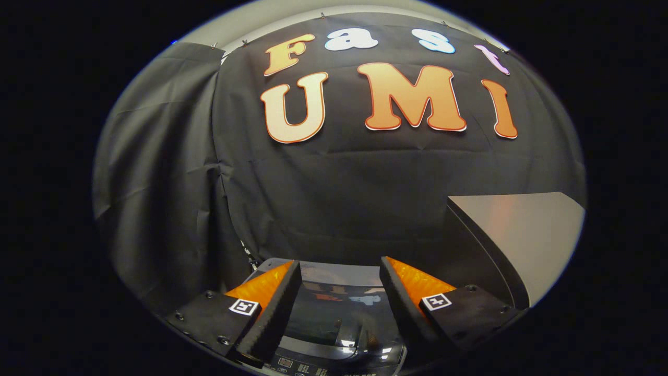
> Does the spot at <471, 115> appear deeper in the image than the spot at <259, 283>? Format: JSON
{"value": true}
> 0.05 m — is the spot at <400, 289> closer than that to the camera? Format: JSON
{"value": false}
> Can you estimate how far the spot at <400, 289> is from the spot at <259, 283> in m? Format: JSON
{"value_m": 0.097}
